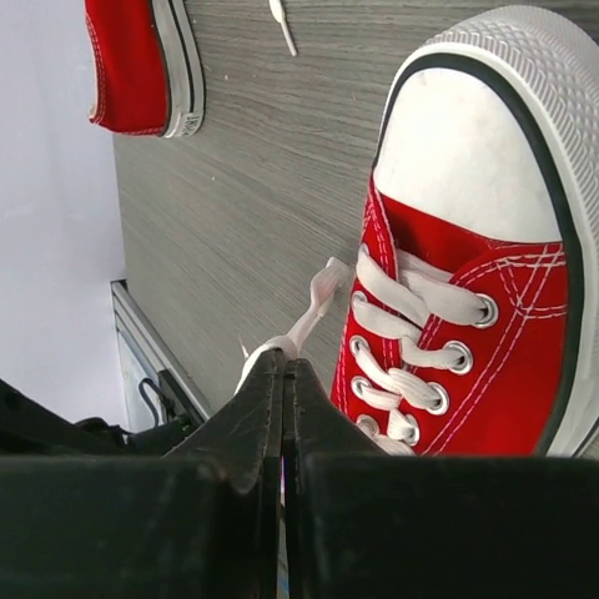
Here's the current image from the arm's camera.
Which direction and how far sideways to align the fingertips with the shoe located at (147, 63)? 91 mm to the left
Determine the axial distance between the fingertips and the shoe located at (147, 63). ~248 mm
